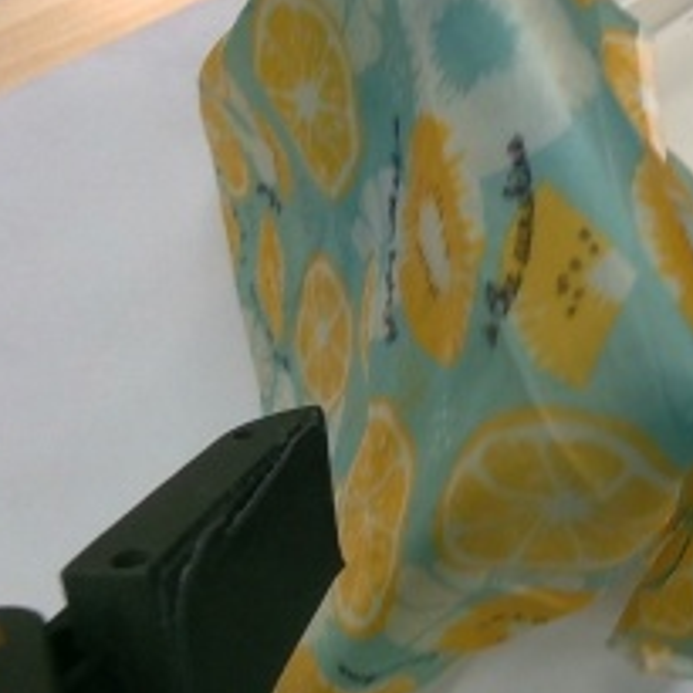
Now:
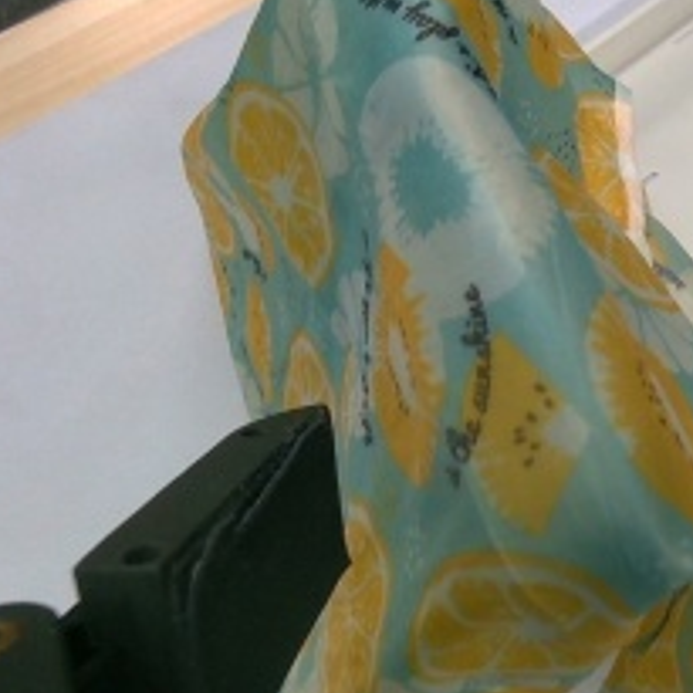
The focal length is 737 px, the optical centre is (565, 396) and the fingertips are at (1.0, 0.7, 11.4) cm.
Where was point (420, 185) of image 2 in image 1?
[462, 42]
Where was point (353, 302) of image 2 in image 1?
[378, 204]
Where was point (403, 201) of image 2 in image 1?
[444, 62]
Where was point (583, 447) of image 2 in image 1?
[628, 293]
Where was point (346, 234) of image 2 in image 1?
[374, 130]
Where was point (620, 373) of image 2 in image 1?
[665, 225]
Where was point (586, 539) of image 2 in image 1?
[631, 386]
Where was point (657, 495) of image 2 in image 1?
out of view
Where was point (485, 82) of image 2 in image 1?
out of view
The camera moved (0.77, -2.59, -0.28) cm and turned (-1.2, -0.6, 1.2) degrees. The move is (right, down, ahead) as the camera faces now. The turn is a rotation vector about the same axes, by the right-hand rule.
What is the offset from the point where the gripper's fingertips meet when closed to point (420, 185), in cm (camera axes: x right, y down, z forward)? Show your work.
In image 1: (462, 42)
Lens distortion: small
Corrected for the turn = (462, 42) rotated by (1.2, 0.6, -1.2) degrees = (461, 26)
Disparity in y = 26 - 185 = -159 px
Pixels from centre = 26 - 396 = -370 px
Depth = (focal length · move down - pixels from centre · move ahead) / disparity = (737 · (-2.59) - (-370) · (-0.28)) / (-159) = (-1908.83 - 103.6) / (-159) = -2012.43 / (-159) = 12.7 cm
Right of the camera = (x - centre x) · depth / focal length = (420 - 565) · 12.7 / 737 = -2.5 cm
Down from the camera = (y - centre y) · depth / focal length = (185 - 396) · 12.7 / 737 = -3.6 cm
Offset = (right, down, depth) - fingertips = (-2.5, -3.6, 12.7) - (1.0, 0.7, 11.4) = (-3.5, -4.3, 1.3) cm
Between the fingers? no
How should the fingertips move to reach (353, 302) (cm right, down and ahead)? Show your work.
In image 1: (378, 204)
Lens distortion: small
Corrected for the turn = (378, 204) rotated by (1.2, 0.6, -1.2) degrees = (381, 192)
Disparity in y = 192 - 302 = -110 px
Pixels from centre = 192 - 396 = -204 px
Depth = (focal length · move down - pixels from centre · move ahead) / disparity = (737 · (-2.59) - (-204) · (-0.28)) / (-110) = (-1908.83 - 57.12) / (-110) = -1965.95 / (-110) = 17.9 cm
Right of the camera = (x - centre x) · depth / focal length = (353 - 565) · 17.9 / 737 = -5.1 cm
Down from the camera = (y - centre y) · depth / focal length = (302 - 396) · 17.9 / 737 = -2.3 cm
Offset = (right, down, depth) - fingertips = (-5.1, -2.3, 17.9) - (1.0, 0.7, 11.4) = (-6.1, -3.0, 6.5) cm
Between the fingers? no
